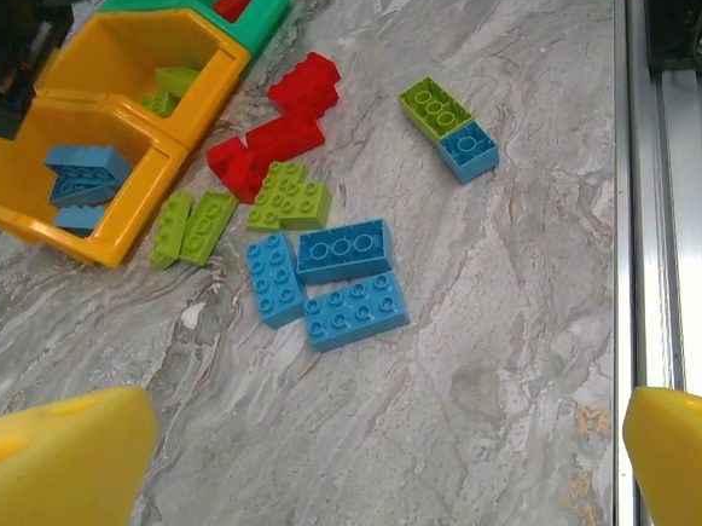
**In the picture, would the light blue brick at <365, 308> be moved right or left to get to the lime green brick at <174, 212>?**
left

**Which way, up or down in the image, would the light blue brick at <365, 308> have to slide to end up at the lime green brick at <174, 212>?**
up

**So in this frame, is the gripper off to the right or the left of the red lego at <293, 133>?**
right

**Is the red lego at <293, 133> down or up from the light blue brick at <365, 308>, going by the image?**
up

